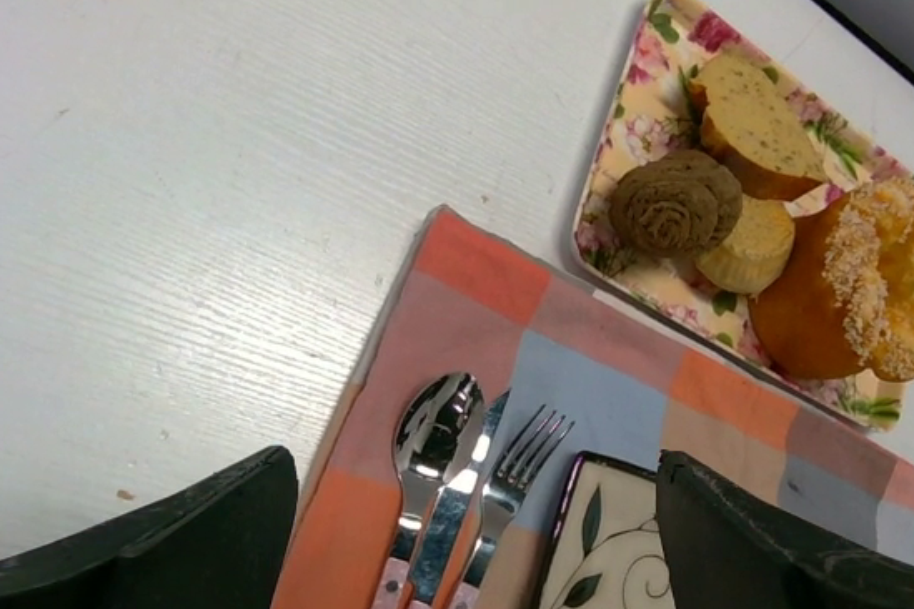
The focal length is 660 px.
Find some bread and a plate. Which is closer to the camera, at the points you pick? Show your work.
Bread: pixel (751, 130), depth ≈ 39.3 cm
Plate: pixel (681, 34), depth ≈ 43.8 cm
Compare the depths: 39.3 < 43.8
Answer: bread
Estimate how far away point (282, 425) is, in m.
0.31
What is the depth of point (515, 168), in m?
0.38
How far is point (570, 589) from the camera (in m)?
0.35
